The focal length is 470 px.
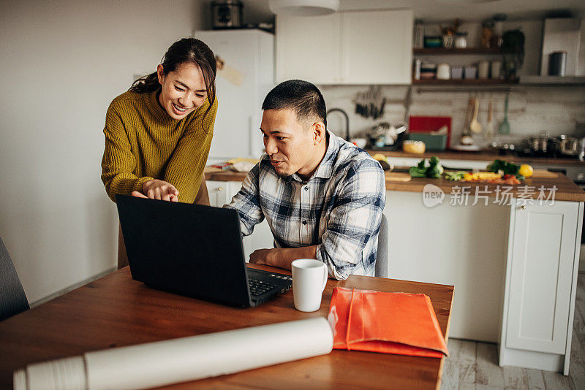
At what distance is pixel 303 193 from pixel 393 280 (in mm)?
426

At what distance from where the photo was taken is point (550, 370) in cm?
229

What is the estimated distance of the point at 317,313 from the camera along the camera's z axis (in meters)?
1.04

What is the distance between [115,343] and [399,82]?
415 centimetres

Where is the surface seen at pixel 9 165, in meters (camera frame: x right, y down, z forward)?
(-1.64, -0.17, 2.75)

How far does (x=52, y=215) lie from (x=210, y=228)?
2543mm

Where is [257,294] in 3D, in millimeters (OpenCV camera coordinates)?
(-80, 230, 1091)

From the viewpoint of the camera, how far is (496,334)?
8.13 ft

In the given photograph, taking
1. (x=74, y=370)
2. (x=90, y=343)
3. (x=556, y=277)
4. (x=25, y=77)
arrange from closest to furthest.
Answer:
(x=74, y=370), (x=90, y=343), (x=556, y=277), (x=25, y=77)

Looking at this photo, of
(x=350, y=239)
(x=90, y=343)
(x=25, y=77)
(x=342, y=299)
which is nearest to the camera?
(x=90, y=343)

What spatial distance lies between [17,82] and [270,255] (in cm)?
220

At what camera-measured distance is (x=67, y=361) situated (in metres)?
0.72

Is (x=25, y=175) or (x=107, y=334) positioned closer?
(x=107, y=334)

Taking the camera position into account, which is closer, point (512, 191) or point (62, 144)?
point (512, 191)

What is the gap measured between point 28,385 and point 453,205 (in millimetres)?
2097

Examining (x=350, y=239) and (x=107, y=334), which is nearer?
(x=107, y=334)

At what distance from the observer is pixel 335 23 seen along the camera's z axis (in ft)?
14.9

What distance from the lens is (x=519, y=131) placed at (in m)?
4.67

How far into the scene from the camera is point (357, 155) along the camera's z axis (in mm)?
1502

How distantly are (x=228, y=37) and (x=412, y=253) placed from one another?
2884 millimetres

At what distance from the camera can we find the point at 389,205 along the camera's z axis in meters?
2.50

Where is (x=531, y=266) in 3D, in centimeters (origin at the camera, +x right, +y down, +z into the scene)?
(112, 34, 223)

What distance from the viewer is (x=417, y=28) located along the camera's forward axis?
15.2 ft
